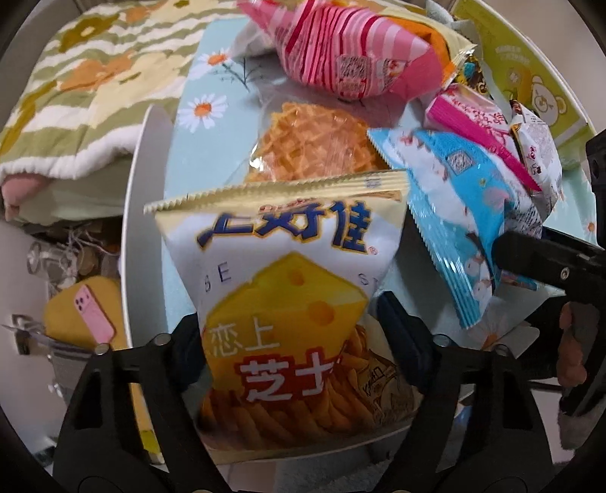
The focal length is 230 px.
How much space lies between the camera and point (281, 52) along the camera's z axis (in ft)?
0.349

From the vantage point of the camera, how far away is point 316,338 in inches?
2.62

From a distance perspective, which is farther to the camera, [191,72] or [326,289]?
[191,72]

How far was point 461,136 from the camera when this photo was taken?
4.54 inches

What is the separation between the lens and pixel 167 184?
13.0 centimetres

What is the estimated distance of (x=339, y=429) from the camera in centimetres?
6.2

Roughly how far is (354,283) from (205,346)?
0.173ft

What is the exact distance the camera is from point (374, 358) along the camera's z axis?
0.275 feet

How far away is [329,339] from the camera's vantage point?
6.7cm

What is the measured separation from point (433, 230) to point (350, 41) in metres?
0.104

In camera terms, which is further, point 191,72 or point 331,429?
point 191,72

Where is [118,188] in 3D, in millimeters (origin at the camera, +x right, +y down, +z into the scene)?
(-422, -98, 402)

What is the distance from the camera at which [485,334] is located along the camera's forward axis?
12.5cm

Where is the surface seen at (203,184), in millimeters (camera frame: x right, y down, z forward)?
(-62, -29, 133)

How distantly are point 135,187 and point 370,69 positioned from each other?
0.449ft

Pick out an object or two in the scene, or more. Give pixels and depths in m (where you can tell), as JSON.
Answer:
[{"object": "green-and-cream flower-pattern blanket", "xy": [79, 83]}, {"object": "round white table", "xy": [130, 212], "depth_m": 0.089}, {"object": "pink striped puffy bag", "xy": [341, 49], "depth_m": 0.095}, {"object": "pale blue daisy-print cloth", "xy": [204, 110], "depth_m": 0.148}]

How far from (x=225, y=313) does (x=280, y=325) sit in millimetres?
17

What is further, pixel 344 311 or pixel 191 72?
pixel 191 72
